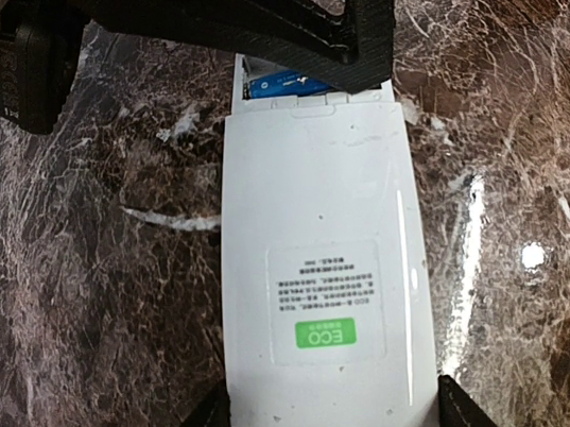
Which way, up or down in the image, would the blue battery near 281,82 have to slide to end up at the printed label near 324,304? Down.
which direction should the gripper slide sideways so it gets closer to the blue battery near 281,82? Left.
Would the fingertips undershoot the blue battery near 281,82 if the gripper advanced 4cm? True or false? True.
